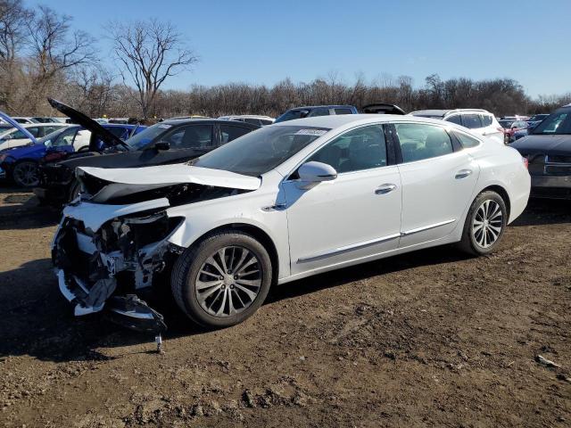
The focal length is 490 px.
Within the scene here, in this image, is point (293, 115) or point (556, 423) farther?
point (293, 115)

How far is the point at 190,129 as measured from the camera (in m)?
8.31

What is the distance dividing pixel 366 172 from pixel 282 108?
163 feet

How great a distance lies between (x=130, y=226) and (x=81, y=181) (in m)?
1.03

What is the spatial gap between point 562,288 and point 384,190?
1913 mm

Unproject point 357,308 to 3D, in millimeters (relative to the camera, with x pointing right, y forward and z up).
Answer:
(617, 4211, -809)

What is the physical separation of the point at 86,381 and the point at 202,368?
73cm

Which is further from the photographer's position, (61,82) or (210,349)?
(61,82)

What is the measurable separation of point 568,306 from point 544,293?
1.02 feet

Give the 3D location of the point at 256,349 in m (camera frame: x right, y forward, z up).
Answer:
(-0.21, 3.53, -0.97)

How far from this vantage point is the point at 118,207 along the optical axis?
366 centimetres

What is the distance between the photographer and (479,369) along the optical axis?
3174 millimetres

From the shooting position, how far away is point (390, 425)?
8.61 feet

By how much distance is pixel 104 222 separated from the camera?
357 cm

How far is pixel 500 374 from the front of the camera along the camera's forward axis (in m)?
3.12

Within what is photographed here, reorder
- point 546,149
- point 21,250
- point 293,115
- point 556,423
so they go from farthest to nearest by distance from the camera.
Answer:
1. point 293,115
2. point 546,149
3. point 21,250
4. point 556,423

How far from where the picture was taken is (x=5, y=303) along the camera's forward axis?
439 centimetres

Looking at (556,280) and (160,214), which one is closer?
(160,214)

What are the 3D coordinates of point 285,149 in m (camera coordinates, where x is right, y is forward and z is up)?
(0.00, 4.50, 0.59)

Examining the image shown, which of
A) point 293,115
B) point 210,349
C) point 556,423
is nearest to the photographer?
point 556,423

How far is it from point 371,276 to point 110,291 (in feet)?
8.53

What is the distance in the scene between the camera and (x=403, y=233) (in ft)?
15.5

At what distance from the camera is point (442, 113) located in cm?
1339
